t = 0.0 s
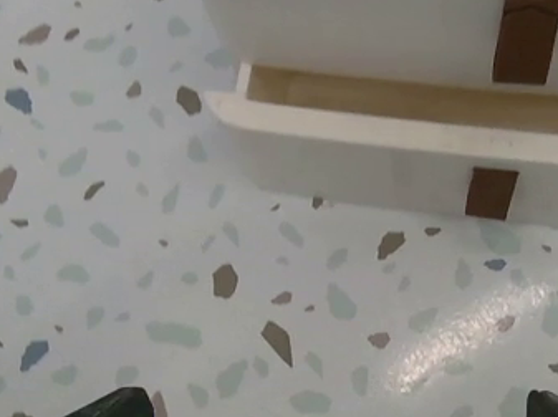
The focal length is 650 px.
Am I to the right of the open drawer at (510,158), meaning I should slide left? Nope.
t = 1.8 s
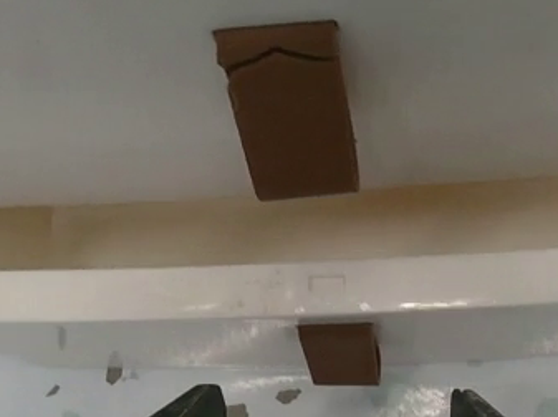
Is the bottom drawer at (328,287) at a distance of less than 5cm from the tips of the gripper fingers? Yep.
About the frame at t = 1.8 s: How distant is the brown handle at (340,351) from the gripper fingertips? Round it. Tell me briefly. 3cm, roughly.
